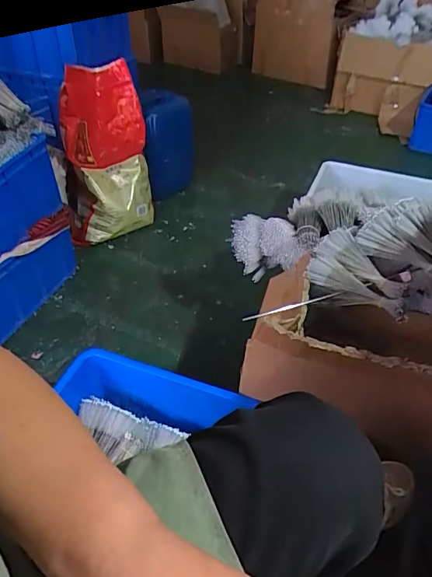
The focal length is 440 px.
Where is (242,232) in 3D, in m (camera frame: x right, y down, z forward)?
(0.069, -0.144, 1.149)

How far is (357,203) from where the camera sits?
46.32 inches

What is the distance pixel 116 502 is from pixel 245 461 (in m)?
0.128

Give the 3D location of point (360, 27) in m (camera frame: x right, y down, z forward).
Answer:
(0.770, -1.393, 2.370)

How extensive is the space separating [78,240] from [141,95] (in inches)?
21.84

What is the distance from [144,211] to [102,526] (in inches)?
57.50

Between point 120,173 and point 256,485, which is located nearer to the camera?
point 256,485

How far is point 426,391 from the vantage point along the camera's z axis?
739 mm

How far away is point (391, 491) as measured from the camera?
67.0cm

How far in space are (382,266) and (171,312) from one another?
0.704 metres

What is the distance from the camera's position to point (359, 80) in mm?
2381

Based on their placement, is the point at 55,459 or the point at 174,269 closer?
the point at 55,459

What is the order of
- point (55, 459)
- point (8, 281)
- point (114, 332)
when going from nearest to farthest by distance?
point (55, 459), point (8, 281), point (114, 332)

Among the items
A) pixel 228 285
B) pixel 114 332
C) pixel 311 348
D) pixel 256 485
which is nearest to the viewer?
pixel 256 485

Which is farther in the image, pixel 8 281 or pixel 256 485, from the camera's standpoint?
pixel 8 281

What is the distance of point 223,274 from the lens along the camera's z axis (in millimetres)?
1556

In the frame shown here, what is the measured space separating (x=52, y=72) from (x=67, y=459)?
1369mm

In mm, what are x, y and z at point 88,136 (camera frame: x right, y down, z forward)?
(-437, -519, 1517)

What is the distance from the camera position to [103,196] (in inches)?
59.93

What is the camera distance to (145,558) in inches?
8.77

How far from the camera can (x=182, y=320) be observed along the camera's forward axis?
140.0 cm

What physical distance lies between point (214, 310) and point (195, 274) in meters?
0.212

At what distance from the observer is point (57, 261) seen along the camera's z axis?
142.6cm
